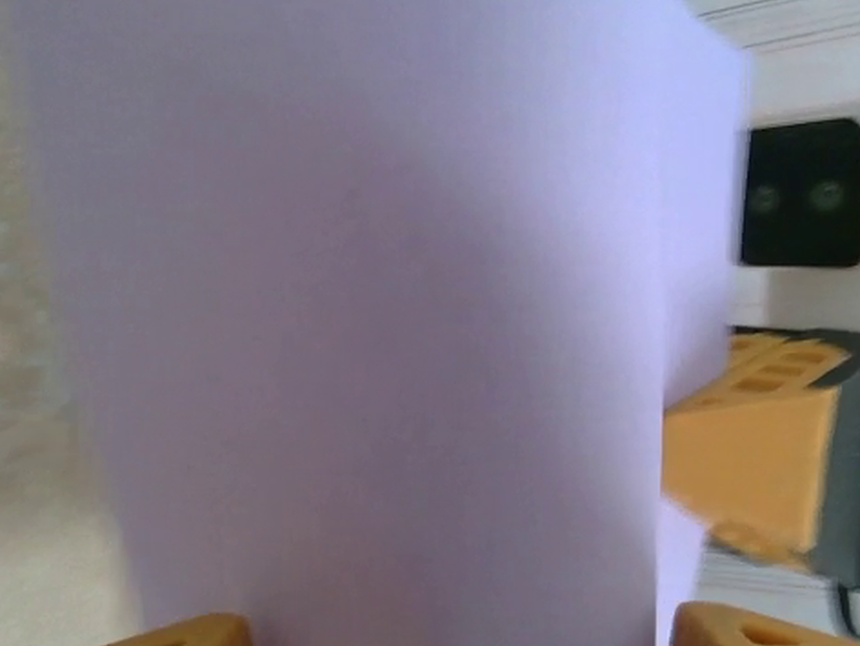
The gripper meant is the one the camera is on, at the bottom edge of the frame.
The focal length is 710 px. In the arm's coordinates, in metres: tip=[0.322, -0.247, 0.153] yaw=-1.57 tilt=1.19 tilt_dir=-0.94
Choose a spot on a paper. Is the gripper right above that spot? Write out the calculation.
Paper: at (353, 182)
Where the gripper would land: (455, 636)
Gap right in the image ~ -0.024 m
Gap up in the image ~ 0.054 m
Image right, in the arm's axes = (cos(yaw), sin(yaw)) = (cos(-1.57), sin(-1.57)) = (0.001, -1.000)
Image up, in the arm's axes = (-sin(yaw), cos(yaw)) = (1.000, 0.001)
Move = gap right * image right + gap up * image up = -0.024 * (0.001, -1.000) + 0.054 * (1.000, 0.001) = (0.054, 0.024) m
Goal = tip + move = (0.322, -0.247) + (0.054, 0.024) = (0.376, -0.223) m
Length of the move = sqrt(0.054**2 + 0.024**2) = 0.059 m
Lined up (within 0.02 m)? 0.059 >= 0.02, so no
